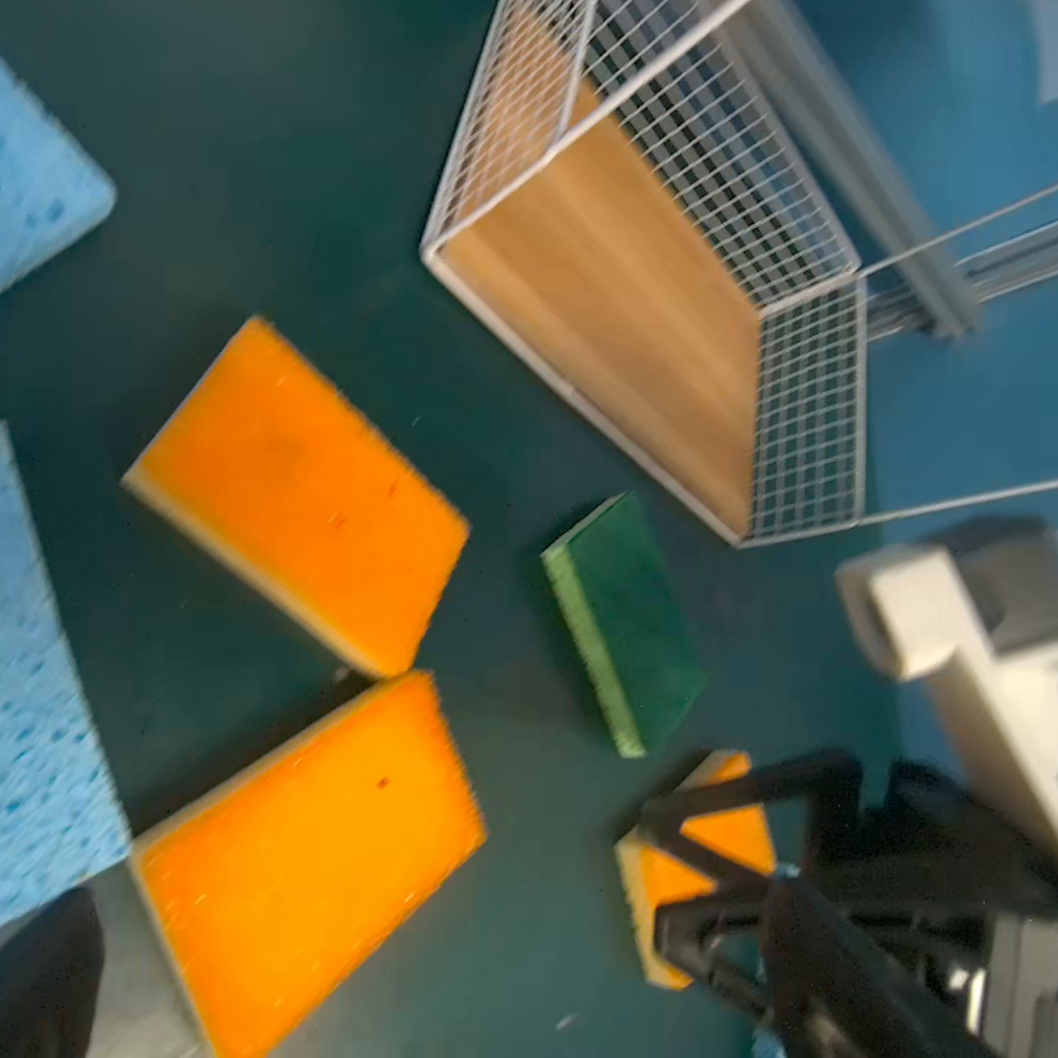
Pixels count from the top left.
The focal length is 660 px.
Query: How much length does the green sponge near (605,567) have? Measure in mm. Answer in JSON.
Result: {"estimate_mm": 118}
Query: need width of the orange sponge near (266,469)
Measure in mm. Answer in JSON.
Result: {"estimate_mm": 70}
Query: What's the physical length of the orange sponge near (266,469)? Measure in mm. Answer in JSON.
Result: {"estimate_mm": 114}
